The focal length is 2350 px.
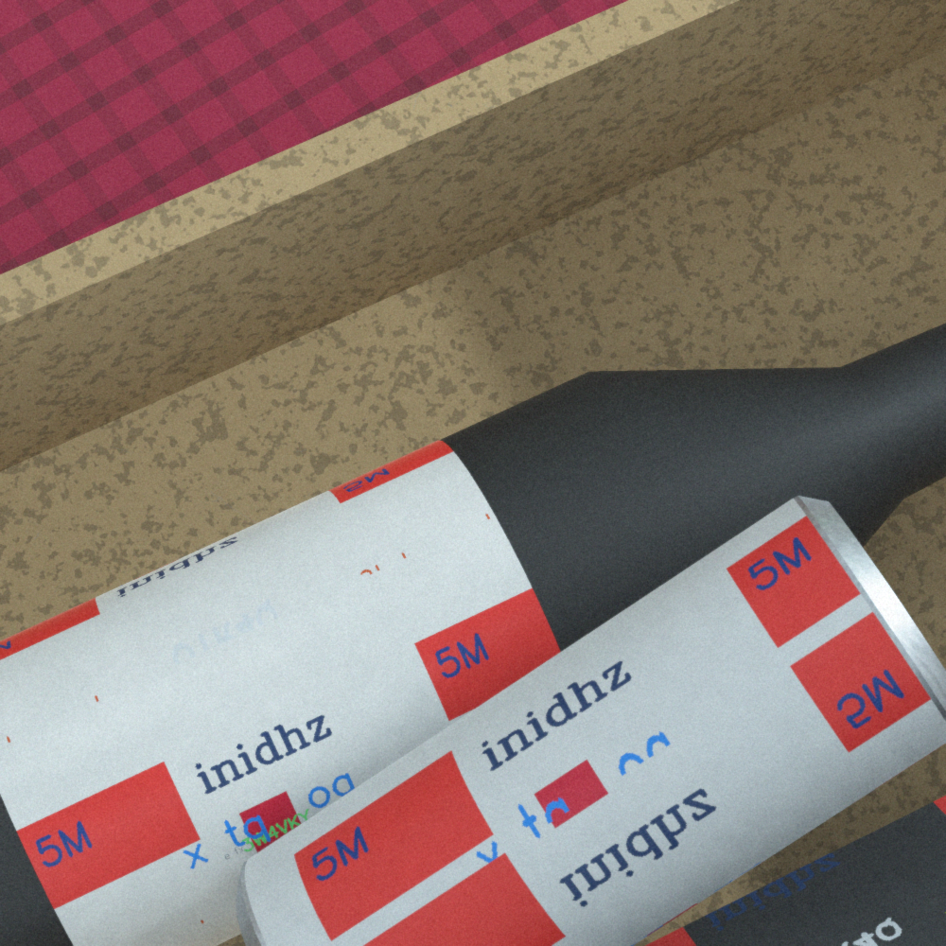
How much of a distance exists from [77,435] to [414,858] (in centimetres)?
17.5

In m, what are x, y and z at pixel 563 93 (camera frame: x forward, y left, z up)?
(0.511, -0.020, 0.083)

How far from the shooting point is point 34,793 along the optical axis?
451 millimetres

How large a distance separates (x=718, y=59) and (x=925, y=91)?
0.250ft

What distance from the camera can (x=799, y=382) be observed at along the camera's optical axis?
19.59 inches

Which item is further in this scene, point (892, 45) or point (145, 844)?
point (892, 45)

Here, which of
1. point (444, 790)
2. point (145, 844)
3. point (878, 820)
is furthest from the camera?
point (878, 820)

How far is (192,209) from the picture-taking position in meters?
0.495

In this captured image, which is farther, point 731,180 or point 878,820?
point 731,180

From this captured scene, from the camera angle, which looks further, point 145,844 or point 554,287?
point 554,287

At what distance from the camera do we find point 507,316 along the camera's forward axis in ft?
1.852

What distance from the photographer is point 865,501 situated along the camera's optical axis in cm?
49.3

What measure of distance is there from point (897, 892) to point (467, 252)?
19.3 cm

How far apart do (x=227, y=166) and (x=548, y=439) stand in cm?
14.6

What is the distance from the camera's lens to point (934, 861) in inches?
17.97

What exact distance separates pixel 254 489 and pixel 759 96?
0.500 ft

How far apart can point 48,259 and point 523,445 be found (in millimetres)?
107

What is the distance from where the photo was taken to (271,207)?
0.496m

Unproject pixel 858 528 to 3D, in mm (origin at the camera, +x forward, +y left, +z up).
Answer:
(495, -81, -12)

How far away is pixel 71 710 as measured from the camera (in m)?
0.457

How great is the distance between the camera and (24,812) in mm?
450

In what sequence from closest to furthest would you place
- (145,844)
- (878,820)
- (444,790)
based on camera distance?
(444,790) < (145,844) < (878,820)

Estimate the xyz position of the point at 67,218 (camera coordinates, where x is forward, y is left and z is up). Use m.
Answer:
(0.578, 0.100, 0.063)
